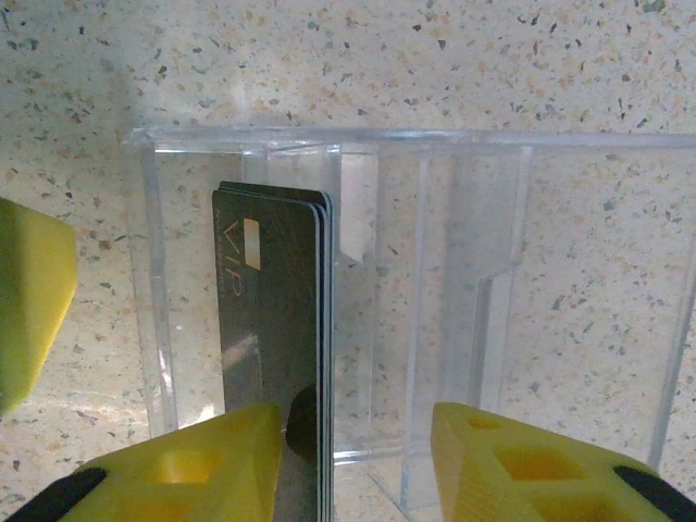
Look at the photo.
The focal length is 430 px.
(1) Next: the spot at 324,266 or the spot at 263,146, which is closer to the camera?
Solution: the spot at 324,266
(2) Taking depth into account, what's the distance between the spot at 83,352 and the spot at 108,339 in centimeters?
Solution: approx. 0.8 cm
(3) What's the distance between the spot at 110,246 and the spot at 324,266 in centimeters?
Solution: approx. 7.7 cm
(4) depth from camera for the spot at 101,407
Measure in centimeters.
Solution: approx. 13.0 cm
